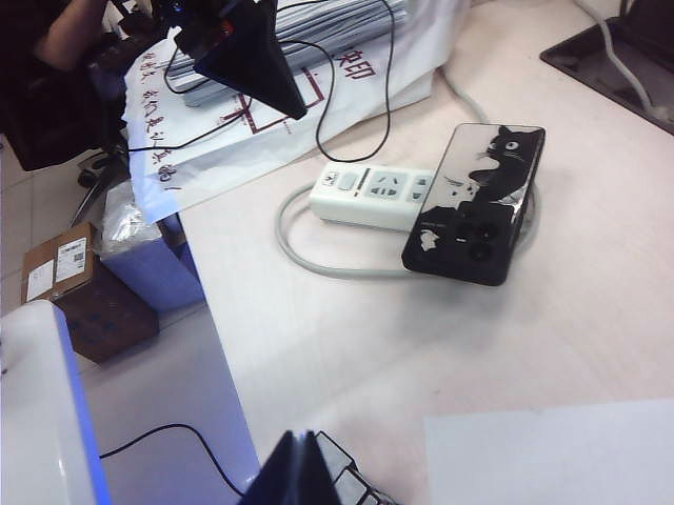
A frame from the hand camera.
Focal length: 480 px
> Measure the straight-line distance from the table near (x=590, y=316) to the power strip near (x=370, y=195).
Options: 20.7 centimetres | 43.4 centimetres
20.7 centimetres
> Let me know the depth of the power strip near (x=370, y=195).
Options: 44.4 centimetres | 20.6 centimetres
44.4 centimetres
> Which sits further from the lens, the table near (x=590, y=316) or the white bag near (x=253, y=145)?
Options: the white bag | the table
the white bag
